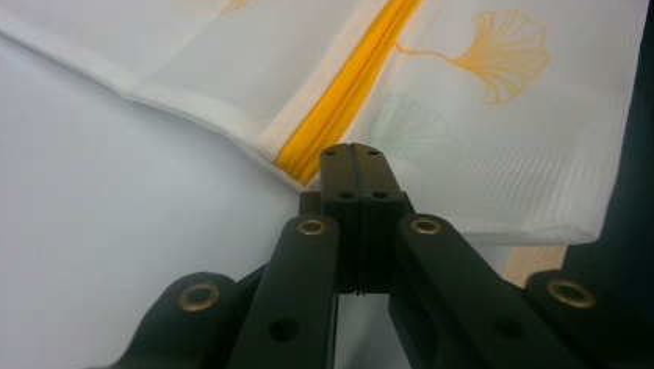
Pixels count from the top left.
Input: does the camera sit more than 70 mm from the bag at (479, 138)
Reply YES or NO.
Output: YES
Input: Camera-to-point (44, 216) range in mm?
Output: 113
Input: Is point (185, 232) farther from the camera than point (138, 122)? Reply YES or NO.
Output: NO
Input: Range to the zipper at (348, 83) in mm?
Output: 127
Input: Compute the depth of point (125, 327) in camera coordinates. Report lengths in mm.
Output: 96
